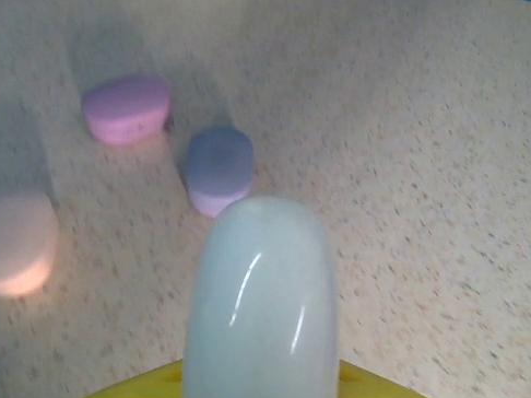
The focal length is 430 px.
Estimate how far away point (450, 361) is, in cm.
22.3
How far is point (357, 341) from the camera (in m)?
0.225
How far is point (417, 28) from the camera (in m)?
0.410
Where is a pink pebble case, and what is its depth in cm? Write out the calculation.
Position in the image: (127, 110)
Edge pixels: (87, 121), (170, 98)
Span in pixels = √((170 - 87)² + (121 - 98)²) = 86 px
Real span ≈ 5.6 cm
Depth = focal length × real span / span in pixels = 430 × 5.6 / 86 = 28.0 cm
